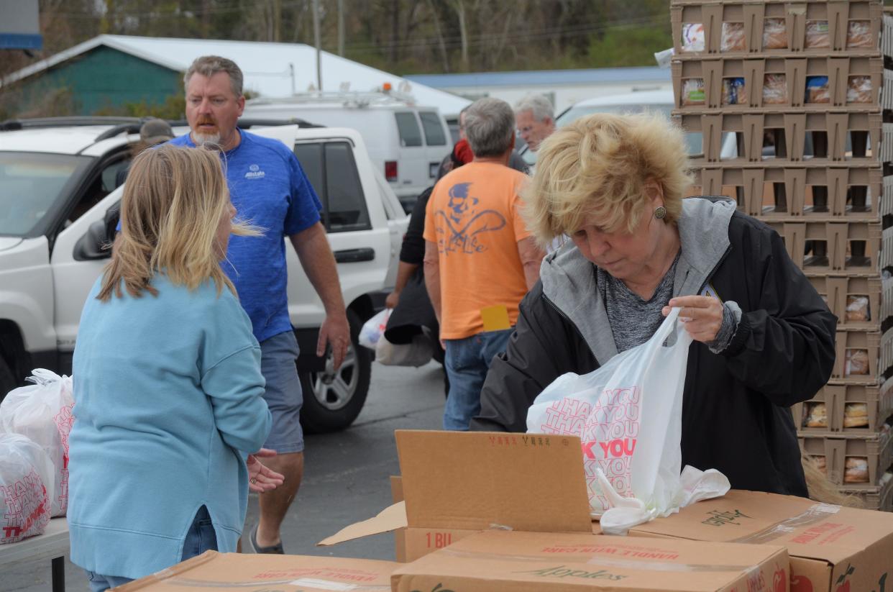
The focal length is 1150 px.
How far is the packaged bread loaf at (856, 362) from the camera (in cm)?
494.9
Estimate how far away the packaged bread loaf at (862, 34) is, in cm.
479.7
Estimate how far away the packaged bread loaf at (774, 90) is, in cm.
494.5
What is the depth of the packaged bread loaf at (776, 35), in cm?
492.2
